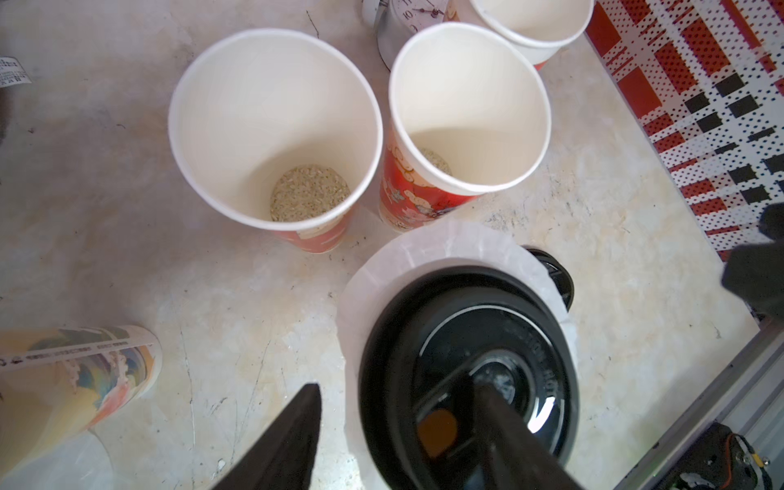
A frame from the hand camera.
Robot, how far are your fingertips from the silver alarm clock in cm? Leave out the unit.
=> 33
